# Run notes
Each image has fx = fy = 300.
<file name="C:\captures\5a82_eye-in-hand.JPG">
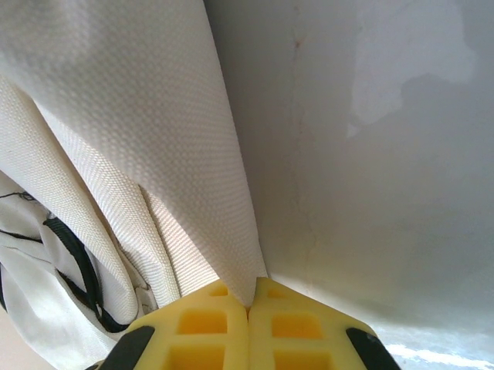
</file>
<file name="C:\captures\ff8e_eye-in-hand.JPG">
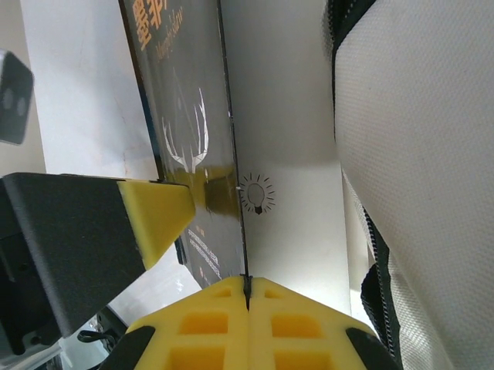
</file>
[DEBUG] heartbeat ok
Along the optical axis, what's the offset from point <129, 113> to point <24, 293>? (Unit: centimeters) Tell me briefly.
I'd say -14.4 centimeters.
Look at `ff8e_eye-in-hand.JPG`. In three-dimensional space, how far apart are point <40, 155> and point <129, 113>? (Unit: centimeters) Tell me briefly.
Around 31.6 centimeters.
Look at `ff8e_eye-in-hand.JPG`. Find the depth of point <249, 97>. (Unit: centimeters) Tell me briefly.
I'd say 17.4 centimeters.
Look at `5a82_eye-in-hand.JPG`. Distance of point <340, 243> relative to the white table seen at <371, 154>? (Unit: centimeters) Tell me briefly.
About 2.7 centimeters.
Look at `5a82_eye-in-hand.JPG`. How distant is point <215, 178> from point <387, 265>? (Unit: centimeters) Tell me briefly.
It comes to 4.7 centimeters.
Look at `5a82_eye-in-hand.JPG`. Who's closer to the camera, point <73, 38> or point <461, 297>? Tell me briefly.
Going with point <73, 38>.
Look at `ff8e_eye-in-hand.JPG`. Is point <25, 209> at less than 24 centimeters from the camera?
yes
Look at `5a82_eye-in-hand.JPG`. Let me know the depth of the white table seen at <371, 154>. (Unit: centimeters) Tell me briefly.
Its depth is about 6.1 centimeters.
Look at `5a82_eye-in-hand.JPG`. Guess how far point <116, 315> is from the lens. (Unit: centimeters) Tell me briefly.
It's 13.0 centimeters away.
